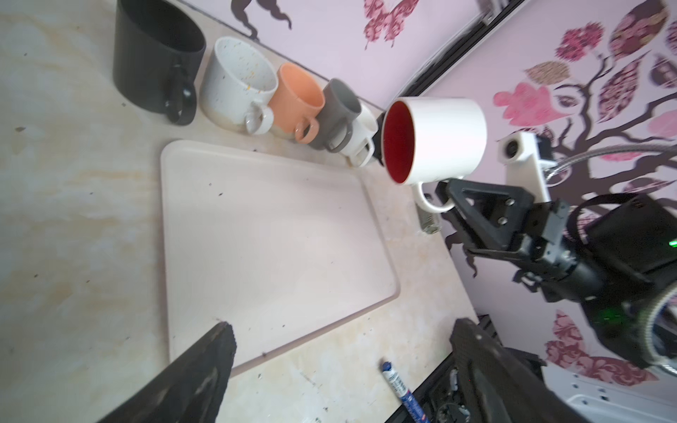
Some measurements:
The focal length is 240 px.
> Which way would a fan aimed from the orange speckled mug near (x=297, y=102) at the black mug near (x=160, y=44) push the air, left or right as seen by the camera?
left
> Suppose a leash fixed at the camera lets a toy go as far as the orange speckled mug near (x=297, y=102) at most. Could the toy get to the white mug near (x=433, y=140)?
yes
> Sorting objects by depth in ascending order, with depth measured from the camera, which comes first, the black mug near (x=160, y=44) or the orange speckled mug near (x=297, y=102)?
the black mug
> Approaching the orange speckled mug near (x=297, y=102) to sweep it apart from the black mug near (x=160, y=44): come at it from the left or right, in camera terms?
left
